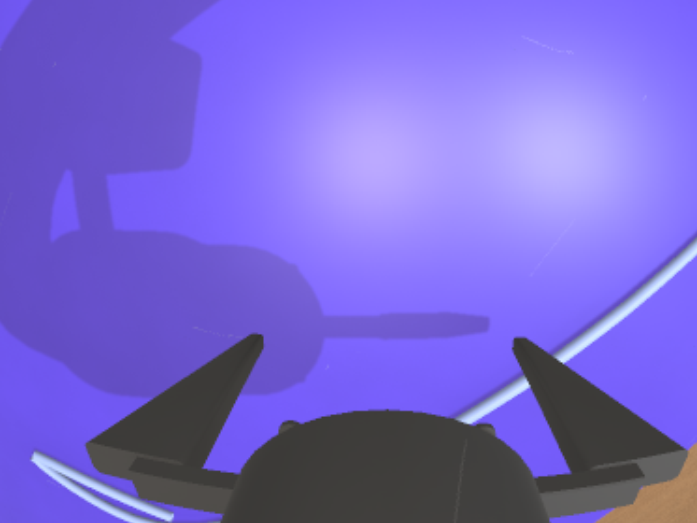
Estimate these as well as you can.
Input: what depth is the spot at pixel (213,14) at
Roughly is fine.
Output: approx. 14 centimetres
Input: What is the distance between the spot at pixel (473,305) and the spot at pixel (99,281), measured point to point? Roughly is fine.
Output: approx. 15 centimetres
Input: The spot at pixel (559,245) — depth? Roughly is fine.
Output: approx. 16 centimetres
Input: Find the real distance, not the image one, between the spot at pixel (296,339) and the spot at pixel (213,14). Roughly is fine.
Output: approx. 12 centimetres
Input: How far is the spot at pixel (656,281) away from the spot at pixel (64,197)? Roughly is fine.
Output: approx. 25 centimetres
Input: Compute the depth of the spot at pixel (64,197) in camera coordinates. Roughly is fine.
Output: approx. 16 centimetres
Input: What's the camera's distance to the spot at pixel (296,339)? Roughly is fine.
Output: approx. 17 centimetres
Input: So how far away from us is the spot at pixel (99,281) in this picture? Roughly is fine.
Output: approx. 17 centimetres
